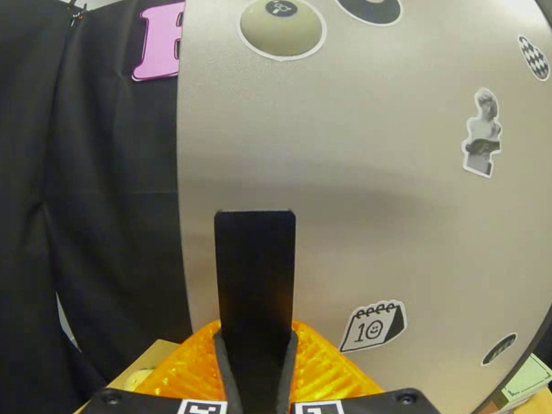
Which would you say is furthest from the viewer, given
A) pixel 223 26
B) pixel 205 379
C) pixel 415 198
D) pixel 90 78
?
pixel 90 78

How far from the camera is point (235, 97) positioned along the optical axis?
119 mm

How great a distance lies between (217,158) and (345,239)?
0.237 feet

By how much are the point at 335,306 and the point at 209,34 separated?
16.4cm

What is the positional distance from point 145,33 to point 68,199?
0.650 meters

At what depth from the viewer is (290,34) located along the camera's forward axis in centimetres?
11.6

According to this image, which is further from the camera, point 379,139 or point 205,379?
point 379,139

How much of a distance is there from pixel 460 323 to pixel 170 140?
0.793 meters

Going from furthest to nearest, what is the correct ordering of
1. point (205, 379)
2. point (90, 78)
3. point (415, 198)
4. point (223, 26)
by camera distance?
point (90, 78)
point (415, 198)
point (223, 26)
point (205, 379)

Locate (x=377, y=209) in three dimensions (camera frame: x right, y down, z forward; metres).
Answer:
(0.049, 0.002, 0.135)

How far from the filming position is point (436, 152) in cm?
13.5

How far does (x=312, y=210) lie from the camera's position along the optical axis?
0.130m

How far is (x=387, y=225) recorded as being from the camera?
0.450 feet

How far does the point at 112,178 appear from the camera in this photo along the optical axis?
73.3 cm

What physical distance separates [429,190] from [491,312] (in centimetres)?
13.9

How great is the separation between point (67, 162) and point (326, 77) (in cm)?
87.3

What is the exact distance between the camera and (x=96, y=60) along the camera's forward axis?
2.289 feet

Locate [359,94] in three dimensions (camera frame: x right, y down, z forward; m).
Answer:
(0.041, -0.060, 0.125)

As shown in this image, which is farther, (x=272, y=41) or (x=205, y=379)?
(x=272, y=41)

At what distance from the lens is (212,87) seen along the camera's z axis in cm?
11.6

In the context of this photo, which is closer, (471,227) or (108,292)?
(471,227)

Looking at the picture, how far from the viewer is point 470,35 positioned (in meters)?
0.126

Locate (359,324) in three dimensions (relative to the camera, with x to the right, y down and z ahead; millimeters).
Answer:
(47, 73, 145)
